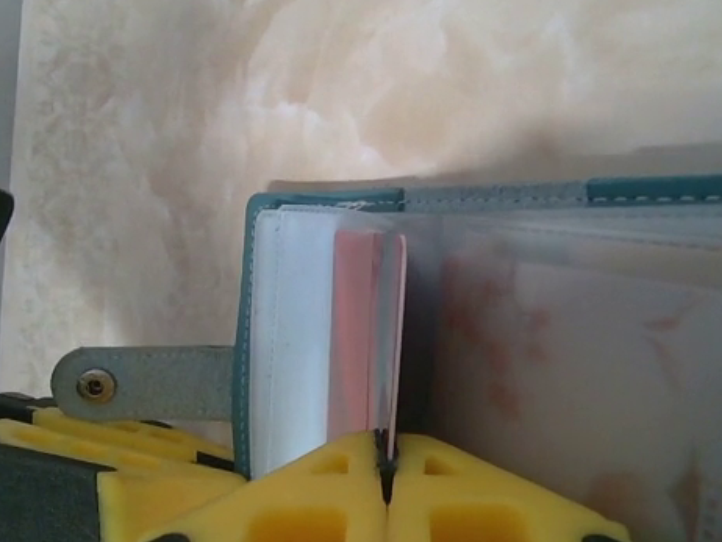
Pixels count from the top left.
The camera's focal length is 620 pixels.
> From this vantage point, how far off is the card @ x=389, y=325?
A. 4.9 centimeters B. 7.3 centimeters C. 16.0 centimeters D. 10.8 centimeters
D. 10.8 centimeters
> Check whether point x=604, y=291 lies at a greater depth than the metal snap @ x=96, y=386.
A. Yes B. No
B. No
> What's the 3D distance the card @ x=389, y=325 to point x=604, y=291?
A. 7.5 centimeters B. 3.6 centimeters
B. 3.6 centimeters
> Straight-line distance, point x=71, y=142 to the metal snap @ x=96, y=386?
A. 10.3 centimeters B. 5.4 centimeters C. 19.6 centimeters D. 37.2 centimeters
C. 19.6 centimeters
